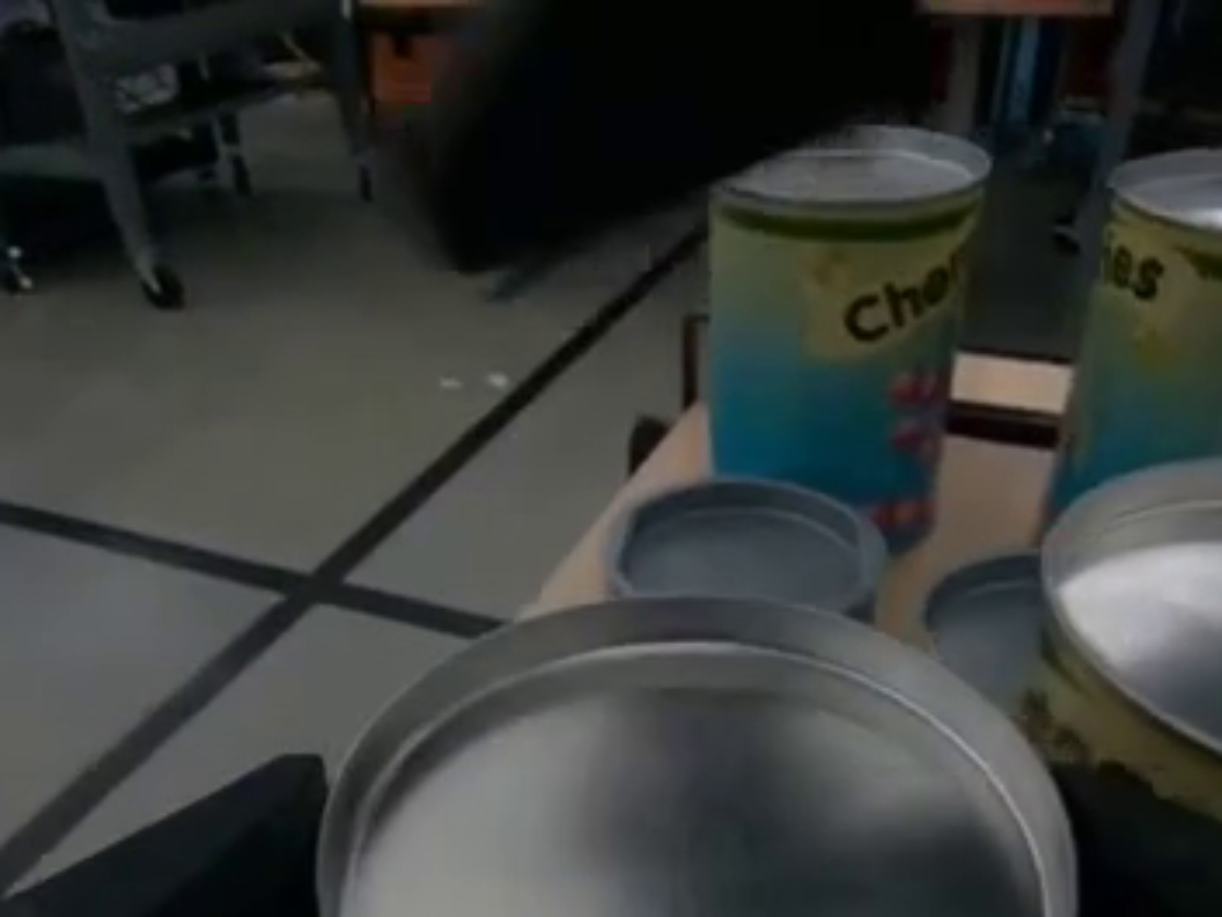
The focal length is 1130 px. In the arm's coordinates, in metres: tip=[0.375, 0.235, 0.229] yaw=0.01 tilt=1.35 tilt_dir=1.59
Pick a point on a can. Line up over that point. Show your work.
Can: pixel (696, 877)
Going straight down, the gripper lands at: (709, 825)
Offset right in the picture ≈ -0.002 m
Offset up in the picture ≈ -0.009 m
Picture right, in the arm's axes = (cos(yaw), sin(yaw)) = (cos(0.01), sin(0.01)) = (1.000, 0.010)
Picture up, in the arm's axes = (-sin(yaw), cos(yaw)) = (-0.010, 1.000)
Move = offset right * picture right + offset up * picture up = -0.002 * (1.000, 0.010) + (-0.009) * (-0.010, 1.000) = (-0.002, -0.009) m
Goal = tip + move = (0.375, 0.235) + (-0.002, -0.009) = (0.373, 0.226) m
Length of the move = sqrt((-0.002)^2 + (-0.009)^2) = 0.009 m
Already lined up (within 0.02 m)? 0.009 < 0.02, so yes
